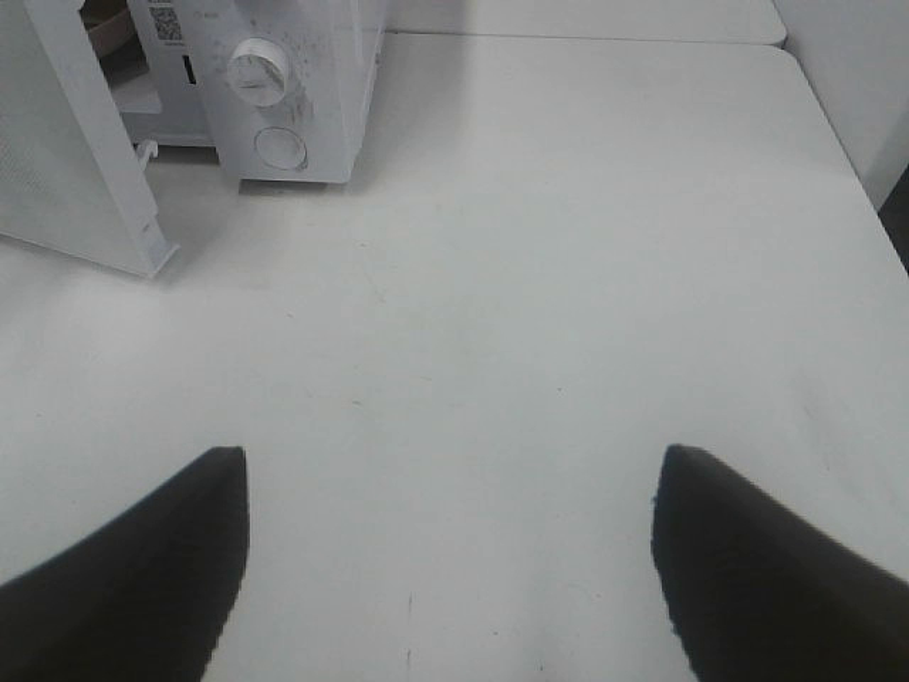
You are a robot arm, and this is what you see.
**to reach the microwave at (x=263, y=81) the gripper should move how much each direction in its frame
Answer in cm. Tell me briefly.**
The move is 10.9 cm left, 5.0 cm up and 36.1 cm forward.

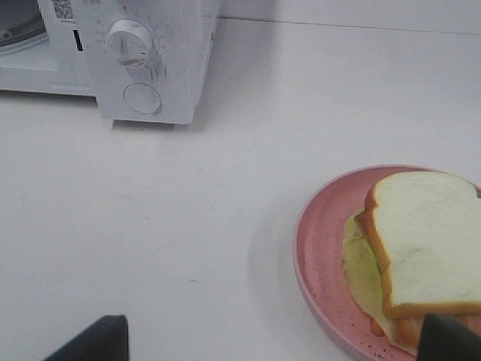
**to reach the microwave at (x=131, y=54) the gripper should move how much each direction in its frame
Answer in cm. Tell me briefly.**
The move is 11.7 cm left, 5.2 cm up and 36.0 cm forward.

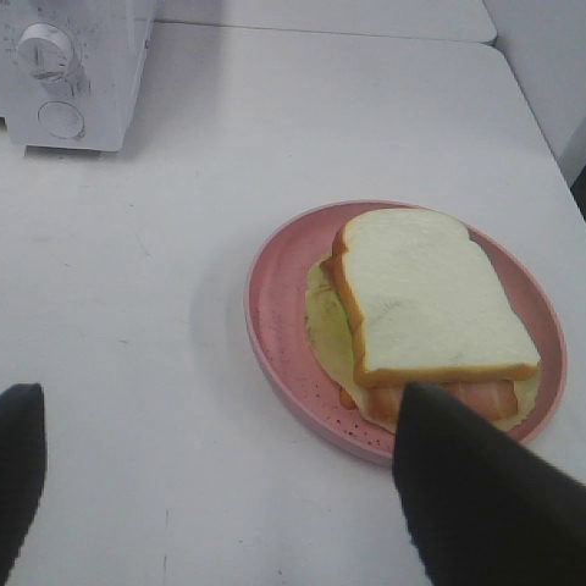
**to reach the microwave at (x=48, y=66) the gripper should move how much each direction in its frame
Answer in cm. Tell me briefly.**
The move is 11.7 cm left, 5.2 cm up and 36.0 cm forward.

